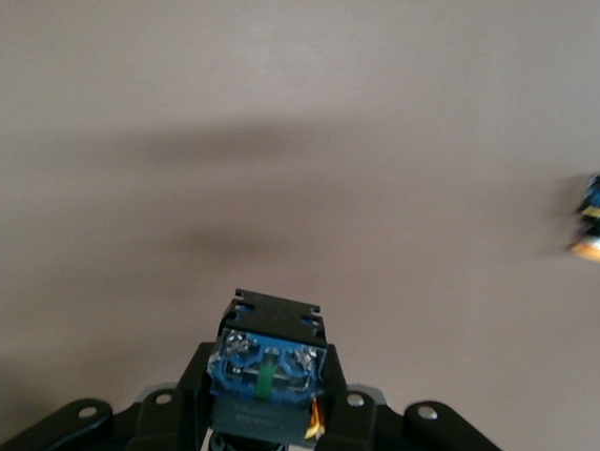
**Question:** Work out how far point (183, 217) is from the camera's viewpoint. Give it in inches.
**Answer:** Approximately 14.5 in.

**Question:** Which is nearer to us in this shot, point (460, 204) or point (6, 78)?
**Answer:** Point (6, 78).

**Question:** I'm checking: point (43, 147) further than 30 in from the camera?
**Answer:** No.

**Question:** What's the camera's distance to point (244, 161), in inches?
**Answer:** Approximately 14.1 in.

